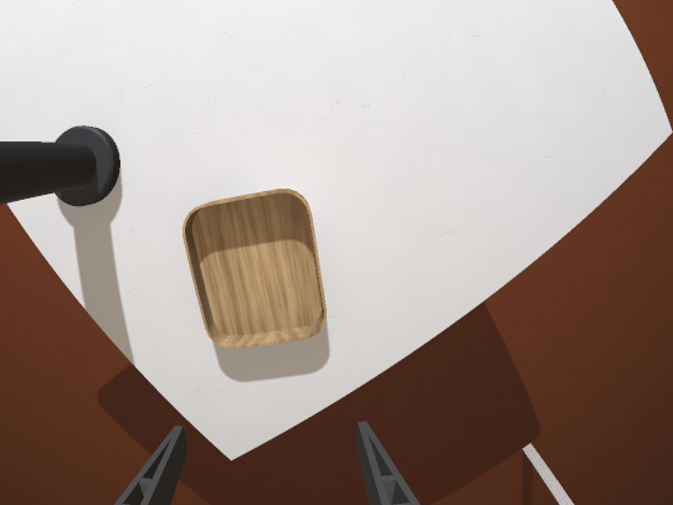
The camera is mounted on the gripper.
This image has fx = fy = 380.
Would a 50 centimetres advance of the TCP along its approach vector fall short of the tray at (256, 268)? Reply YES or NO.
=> NO.
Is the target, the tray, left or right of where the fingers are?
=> Left.
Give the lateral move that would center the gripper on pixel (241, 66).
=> Left 4.2 centimetres.
